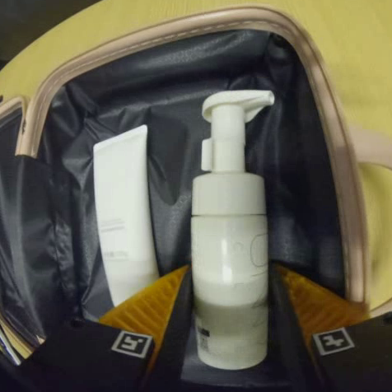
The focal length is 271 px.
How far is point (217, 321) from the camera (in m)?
0.11
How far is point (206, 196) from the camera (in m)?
0.12
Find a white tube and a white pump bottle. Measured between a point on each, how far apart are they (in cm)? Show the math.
White tube: at (122, 207), depth: about 18.2 cm
White pump bottle: at (228, 239), depth: about 11.4 cm
Offset across the image: about 7.4 cm
Depth offset = 18.2 - 11.4 = 6.8 cm
Straight-line distance = sqrt(offset across the image^2 + depth offset^2) = sqrt(7.4^2 + 6.8^2) = 10.0 cm
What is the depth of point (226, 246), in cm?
11.4
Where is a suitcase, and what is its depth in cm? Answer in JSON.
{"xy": [331, 125], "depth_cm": 12.0}
